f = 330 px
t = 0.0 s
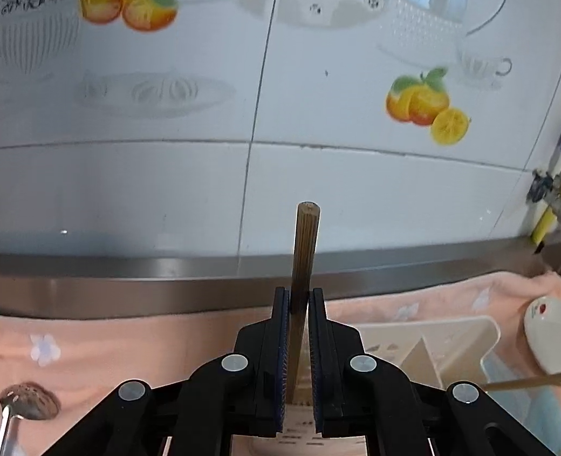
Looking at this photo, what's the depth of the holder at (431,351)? 25.2 centimeters or so.
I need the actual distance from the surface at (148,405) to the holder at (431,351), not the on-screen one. Around 25.3 centimeters.
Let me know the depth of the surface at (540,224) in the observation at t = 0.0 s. The depth is 39.7 centimeters.
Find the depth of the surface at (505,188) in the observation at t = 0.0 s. Its depth is about 33.4 centimeters.
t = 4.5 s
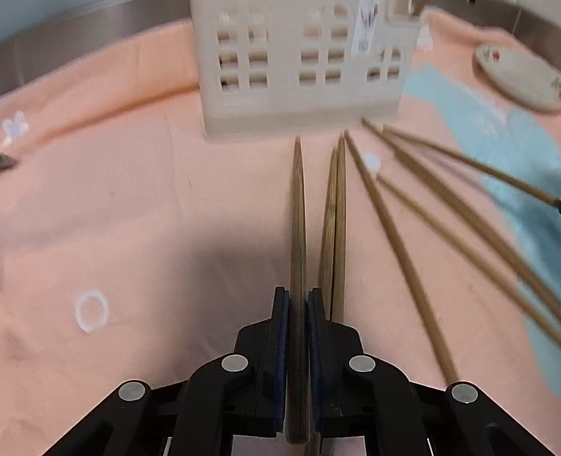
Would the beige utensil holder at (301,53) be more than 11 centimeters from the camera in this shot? Yes
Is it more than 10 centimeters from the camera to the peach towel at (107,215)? Yes
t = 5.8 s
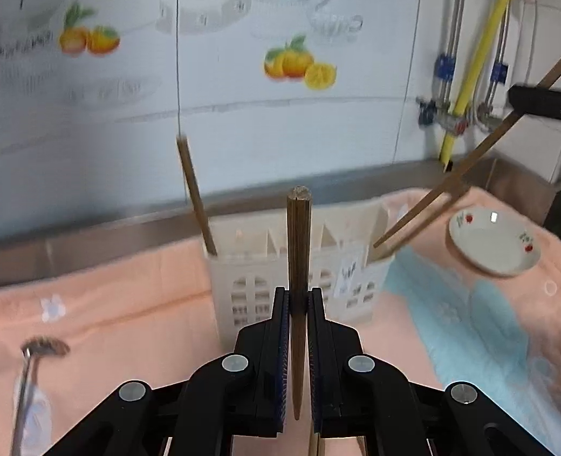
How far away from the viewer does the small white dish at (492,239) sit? 52.3 centimeters from the camera.
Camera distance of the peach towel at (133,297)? The camera is 37.5 centimeters from the peach towel at (133,297).
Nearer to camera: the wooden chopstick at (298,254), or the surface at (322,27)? Should be the wooden chopstick at (298,254).
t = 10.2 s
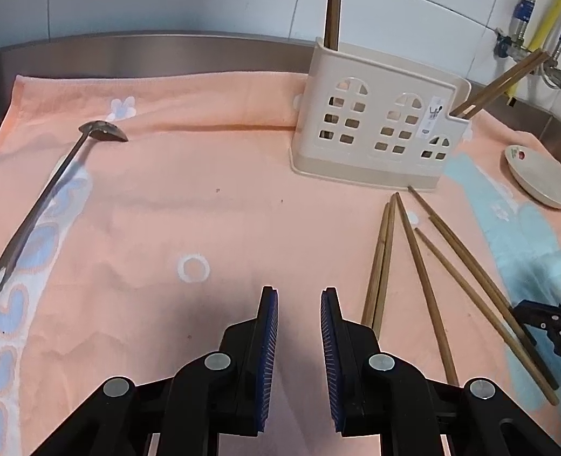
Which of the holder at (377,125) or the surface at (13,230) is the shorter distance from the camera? The nearer one is the surface at (13,230).
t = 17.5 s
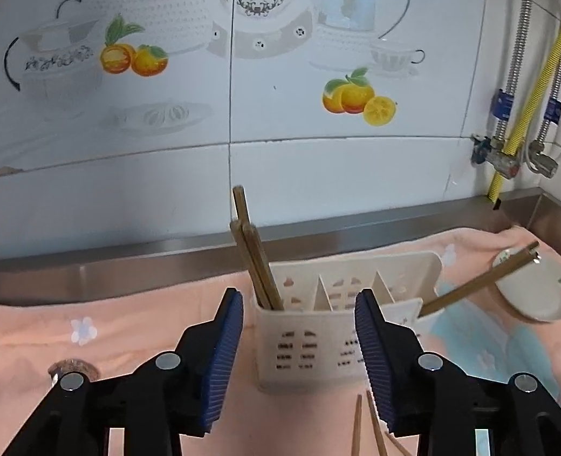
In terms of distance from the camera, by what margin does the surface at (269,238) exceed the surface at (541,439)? The surface at (269,238) sits 34.7 centimeters further back.
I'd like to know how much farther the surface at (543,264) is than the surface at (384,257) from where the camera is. Around 15.5 centimeters deeper.
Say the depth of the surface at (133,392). About 6.7 centimeters from the camera.
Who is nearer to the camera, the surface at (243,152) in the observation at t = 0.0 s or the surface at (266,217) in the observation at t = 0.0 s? Should be the surface at (243,152) in the observation at t = 0.0 s.
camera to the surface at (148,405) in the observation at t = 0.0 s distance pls Roughly 6.7 centimeters.
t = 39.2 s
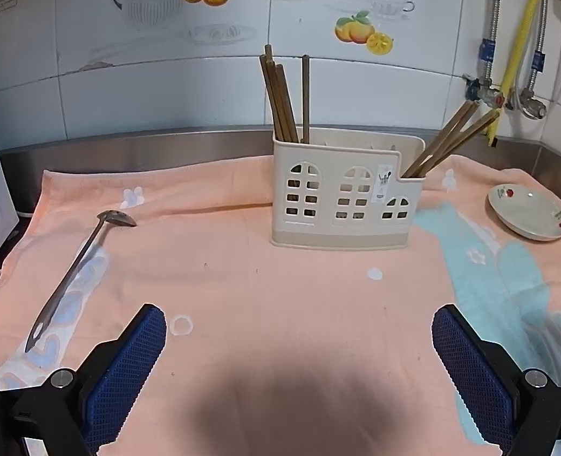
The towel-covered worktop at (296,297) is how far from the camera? That's 36.1 centimeters.
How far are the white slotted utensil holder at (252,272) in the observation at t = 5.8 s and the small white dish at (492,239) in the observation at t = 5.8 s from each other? About 47.7 centimeters.
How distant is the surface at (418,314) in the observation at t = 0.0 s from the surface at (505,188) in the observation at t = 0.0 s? The distance is about 19.1 centimeters.
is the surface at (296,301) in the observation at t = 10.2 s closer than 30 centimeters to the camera Yes
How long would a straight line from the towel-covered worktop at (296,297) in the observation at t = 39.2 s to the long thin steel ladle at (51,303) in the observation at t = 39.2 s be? About 28.5 centimeters, straight-line.
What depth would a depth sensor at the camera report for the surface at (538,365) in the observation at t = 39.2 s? 26.2 centimeters.
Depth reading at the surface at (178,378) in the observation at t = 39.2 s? It's about 26.7 centimeters away.
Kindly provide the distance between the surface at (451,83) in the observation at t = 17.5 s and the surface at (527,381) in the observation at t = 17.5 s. Approximately 41.6 centimeters.
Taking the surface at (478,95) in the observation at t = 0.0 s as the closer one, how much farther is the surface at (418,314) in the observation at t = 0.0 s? That's about 13.7 centimeters.
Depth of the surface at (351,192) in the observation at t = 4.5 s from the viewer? Approximately 24.0 centimeters.
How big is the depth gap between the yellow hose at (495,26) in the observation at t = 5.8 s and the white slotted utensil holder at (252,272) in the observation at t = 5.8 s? By about 7.3 centimeters.
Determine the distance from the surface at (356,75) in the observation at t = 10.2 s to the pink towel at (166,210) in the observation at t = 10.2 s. Just about 21.3 centimeters.
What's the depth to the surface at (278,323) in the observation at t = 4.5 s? The camera is 9.8 centimeters from the surface at (278,323) in the observation at t = 4.5 s.
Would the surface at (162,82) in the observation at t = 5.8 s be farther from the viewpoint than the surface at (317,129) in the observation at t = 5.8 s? No
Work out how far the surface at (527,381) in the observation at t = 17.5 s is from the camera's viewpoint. Somewhere near 6.0 centimeters.
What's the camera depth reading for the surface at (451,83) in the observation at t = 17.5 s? 36.7 centimeters or so.
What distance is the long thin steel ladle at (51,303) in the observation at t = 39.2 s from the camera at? I'd say 30.7 centimeters.
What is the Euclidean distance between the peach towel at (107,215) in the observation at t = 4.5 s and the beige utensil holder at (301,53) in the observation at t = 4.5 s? I get 18.7 centimeters.
